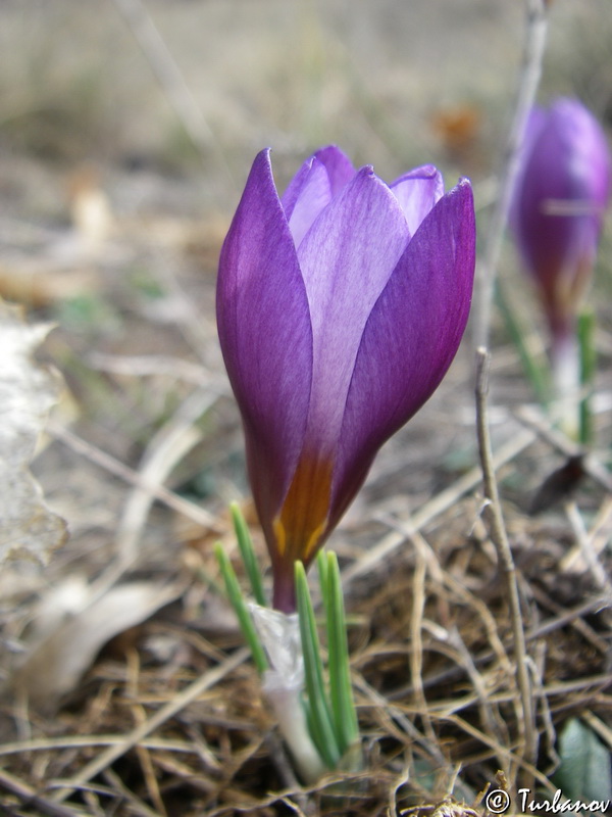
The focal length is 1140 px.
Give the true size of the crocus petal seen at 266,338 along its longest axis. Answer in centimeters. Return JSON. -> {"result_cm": 3.1}
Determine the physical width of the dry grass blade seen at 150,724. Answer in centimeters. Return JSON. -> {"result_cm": 0.1}
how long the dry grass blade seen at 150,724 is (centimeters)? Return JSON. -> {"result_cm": 2.8}
